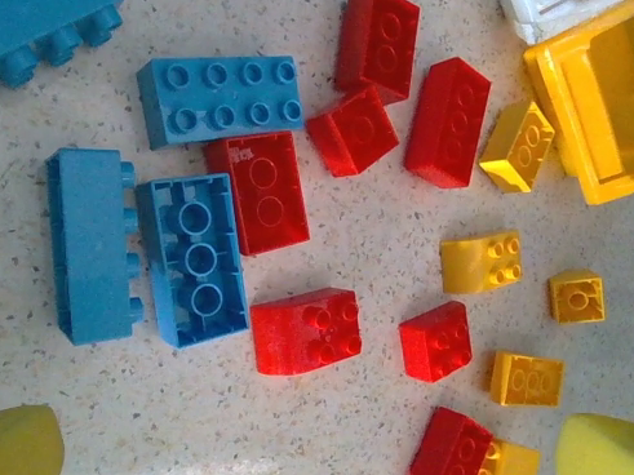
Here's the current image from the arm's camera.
Prompt: To start with the rightmost of the two items in the image, which should the arm pick up, the long blue lego at 31,13 or the blue brick at 203,98?
(A) the long blue lego (B) the blue brick
Response: B

Prompt: In a copy of this image mirrored top-to-bottom, is the blue brick at 203,98 to the right or left of the red lego at 449,111?
(A) left (B) right
Response: A

Prompt: Is the red lego at 449,111 farther from the right or left edge of the photo?
(A) right (B) left
Response: B

Prompt: Ignoring the half of the frame that the long blue lego at 31,13 is in, which half remains to look at, right or left?
(A) right (B) left
Response: A

